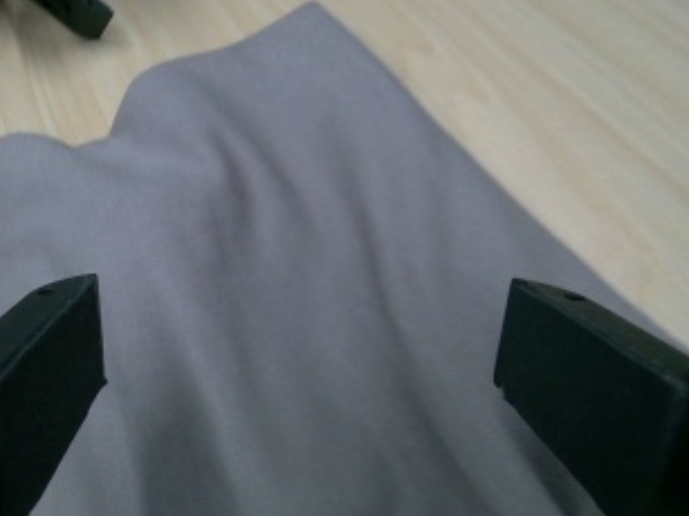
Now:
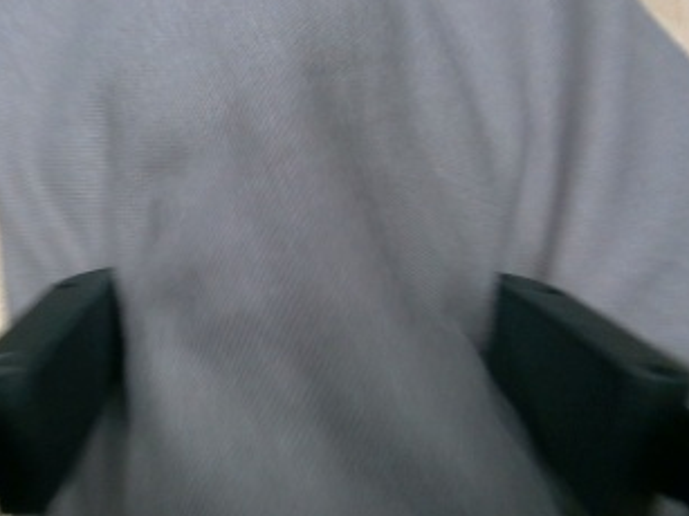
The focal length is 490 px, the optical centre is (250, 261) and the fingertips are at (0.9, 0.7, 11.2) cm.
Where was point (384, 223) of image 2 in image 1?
[244, 312]
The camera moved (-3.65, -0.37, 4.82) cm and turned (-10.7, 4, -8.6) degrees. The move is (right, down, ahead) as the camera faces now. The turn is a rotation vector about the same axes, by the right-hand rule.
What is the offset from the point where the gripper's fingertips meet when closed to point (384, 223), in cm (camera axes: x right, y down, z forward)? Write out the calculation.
Same point in image 1: (244, 312)
Lens distortion: small
Without the rotation = (244, 312) rotated by (10.7, -4, 8.6) degrees = (209, 216)
Shift in x = 209 − 384 = -175 px
Pixels from centre = 209 − 250 = -41 px
Depth = (focal length × move right − pixels from centre × move ahead) / shift = (490 × (-3.65) − (-41) × 4.82) / (-175) = (-1788.5 − (-197.62)) / (-175) = -1590.88 / (-175) = 9.1 cm
Right of the camera = (x − centre x) × depth / focal length = (384 − 250) × 9.1 / 490 = 2.5 cm
Down from the camera = (y − centre y) × depth / focal length = (223 − 261) × 9.1 / 490 = -0.7 cm
Offset = (right, down, depth) − fingertips = (2.5, -0.7, 9.1) − (0.9, 0.7, 11.2) = (1.6, -1.4, -2.1) cm
Would closing now pinch that exact spot? no
